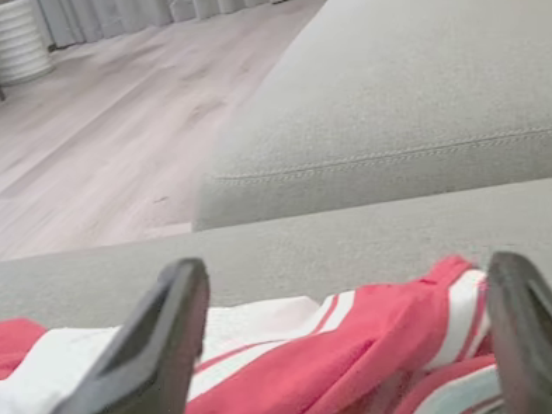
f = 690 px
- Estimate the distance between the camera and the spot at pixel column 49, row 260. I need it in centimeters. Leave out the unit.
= 52
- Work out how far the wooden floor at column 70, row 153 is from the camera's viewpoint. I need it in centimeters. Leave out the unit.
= 215
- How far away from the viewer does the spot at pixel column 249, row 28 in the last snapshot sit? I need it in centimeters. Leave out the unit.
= 334
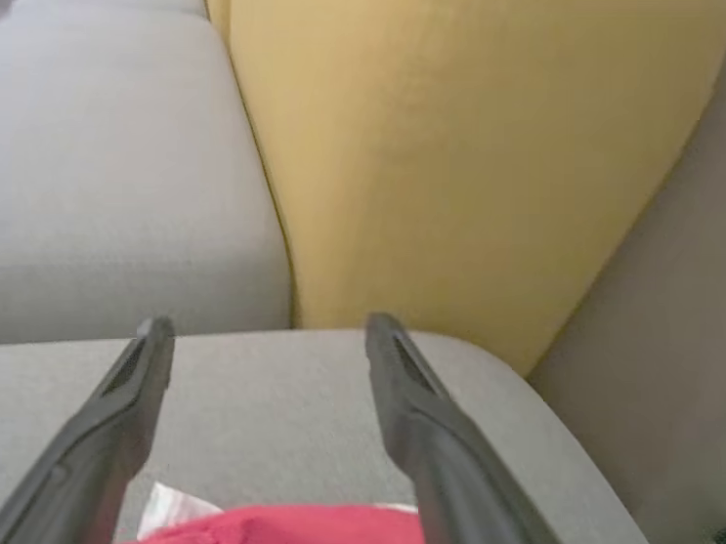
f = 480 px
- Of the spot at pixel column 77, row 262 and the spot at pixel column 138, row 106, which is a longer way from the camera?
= spot at pixel column 138, row 106
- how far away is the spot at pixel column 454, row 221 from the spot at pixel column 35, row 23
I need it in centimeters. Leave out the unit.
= 103
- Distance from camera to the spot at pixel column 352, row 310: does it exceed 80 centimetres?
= No.
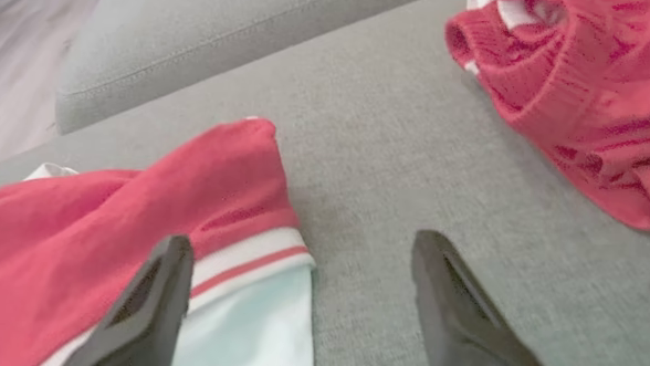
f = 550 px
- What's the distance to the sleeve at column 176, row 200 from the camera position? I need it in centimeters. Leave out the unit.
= 21
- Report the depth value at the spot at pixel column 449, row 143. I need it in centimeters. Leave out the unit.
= 25
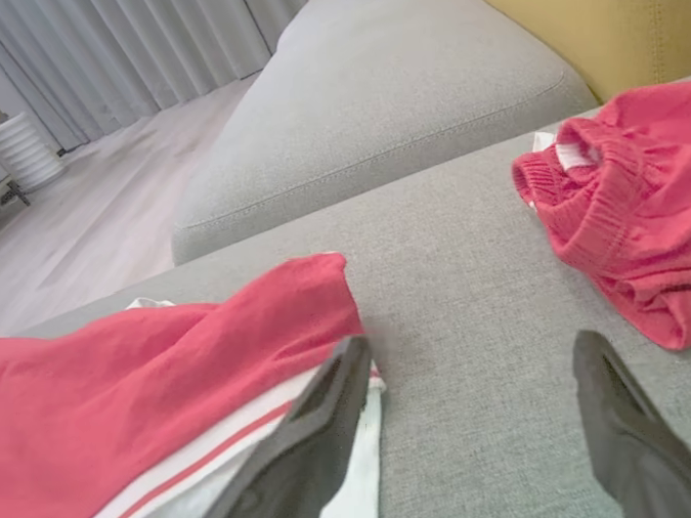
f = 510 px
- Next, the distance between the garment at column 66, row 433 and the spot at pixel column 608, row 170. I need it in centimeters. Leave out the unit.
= 25
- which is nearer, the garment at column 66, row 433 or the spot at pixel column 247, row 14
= garment at column 66, row 433
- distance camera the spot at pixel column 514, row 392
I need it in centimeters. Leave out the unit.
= 18
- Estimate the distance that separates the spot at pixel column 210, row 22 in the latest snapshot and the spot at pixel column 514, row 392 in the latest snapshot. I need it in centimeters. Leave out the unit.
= 390
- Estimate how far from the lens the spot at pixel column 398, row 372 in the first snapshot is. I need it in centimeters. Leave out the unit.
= 23
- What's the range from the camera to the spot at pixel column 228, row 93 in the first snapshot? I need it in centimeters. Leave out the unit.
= 234
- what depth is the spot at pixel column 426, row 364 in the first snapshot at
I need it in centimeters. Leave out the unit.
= 23
